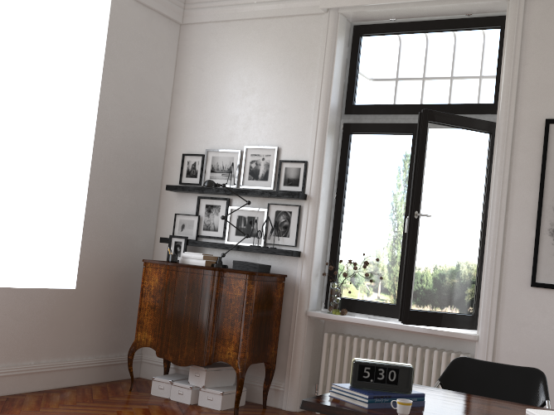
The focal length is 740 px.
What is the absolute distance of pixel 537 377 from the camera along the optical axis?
13.7 ft

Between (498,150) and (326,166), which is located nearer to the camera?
(498,150)

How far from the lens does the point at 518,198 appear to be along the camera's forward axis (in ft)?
19.0

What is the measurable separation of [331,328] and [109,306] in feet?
6.96

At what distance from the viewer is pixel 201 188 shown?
7.12 meters

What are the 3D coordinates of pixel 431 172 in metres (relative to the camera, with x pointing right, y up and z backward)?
(1.26, 0.28, -5.97)

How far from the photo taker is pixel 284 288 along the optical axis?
664 centimetres

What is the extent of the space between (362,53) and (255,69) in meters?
1.04

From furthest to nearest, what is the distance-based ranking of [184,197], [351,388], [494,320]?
1. [184,197]
2. [494,320]
3. [351,388]

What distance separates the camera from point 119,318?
7171 mm

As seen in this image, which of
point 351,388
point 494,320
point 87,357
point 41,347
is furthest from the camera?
point 87,357

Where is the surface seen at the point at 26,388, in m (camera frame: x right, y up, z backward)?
(-2.10, -1.52, -6.21)

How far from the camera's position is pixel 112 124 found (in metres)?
6.93

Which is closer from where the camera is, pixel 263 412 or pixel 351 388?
pixel 351 388

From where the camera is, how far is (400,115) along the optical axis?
21.8 ft

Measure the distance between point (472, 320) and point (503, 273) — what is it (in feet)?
1.69

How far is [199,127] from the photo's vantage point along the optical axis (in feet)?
24.4

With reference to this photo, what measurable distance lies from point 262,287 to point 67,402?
72.5 inches

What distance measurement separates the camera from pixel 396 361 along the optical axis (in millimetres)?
6309

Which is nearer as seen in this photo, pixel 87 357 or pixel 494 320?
pixel 494 320

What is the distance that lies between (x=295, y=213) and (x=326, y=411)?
12.3ft

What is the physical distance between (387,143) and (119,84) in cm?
257

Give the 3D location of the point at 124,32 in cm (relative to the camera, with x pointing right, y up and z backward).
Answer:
(-143, 165, -700)
